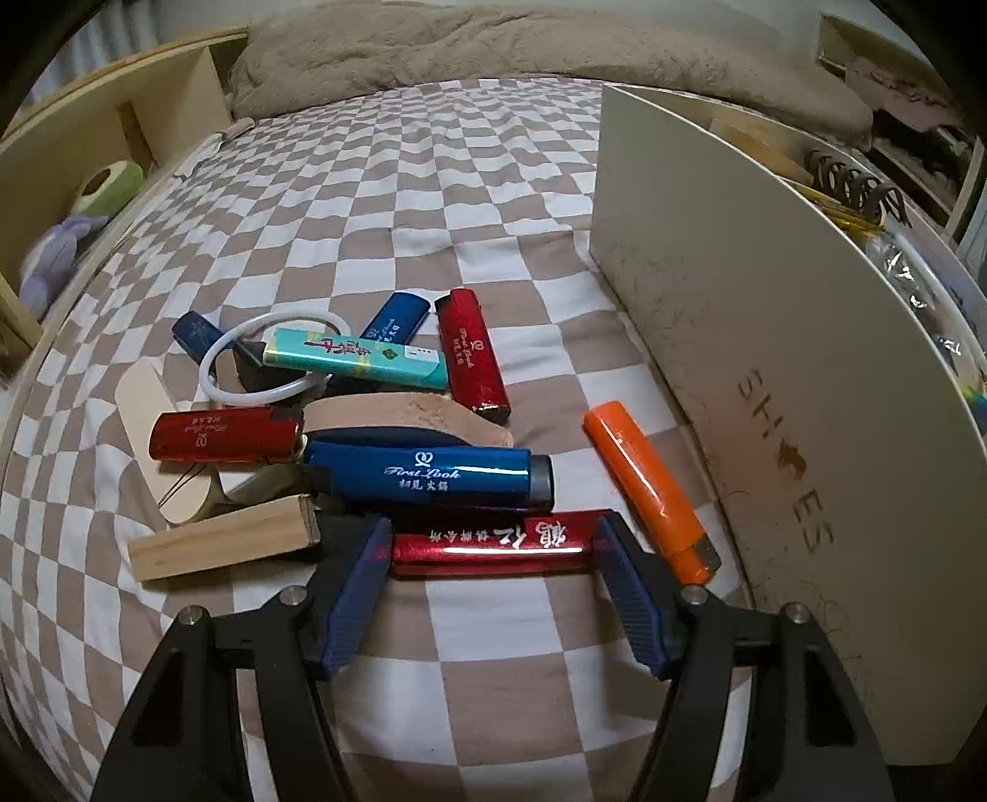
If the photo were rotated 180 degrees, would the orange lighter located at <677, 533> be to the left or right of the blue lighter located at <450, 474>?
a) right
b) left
b)
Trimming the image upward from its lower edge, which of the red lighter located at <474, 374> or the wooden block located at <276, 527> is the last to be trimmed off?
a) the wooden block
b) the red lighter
b)
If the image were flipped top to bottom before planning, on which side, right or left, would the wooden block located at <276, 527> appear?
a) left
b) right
a)
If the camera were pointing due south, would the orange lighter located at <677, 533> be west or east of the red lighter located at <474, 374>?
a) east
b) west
b)
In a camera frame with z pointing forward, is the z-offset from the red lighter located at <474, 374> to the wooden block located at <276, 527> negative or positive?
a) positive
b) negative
b)
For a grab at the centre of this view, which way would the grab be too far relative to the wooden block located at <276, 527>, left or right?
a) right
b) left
a)
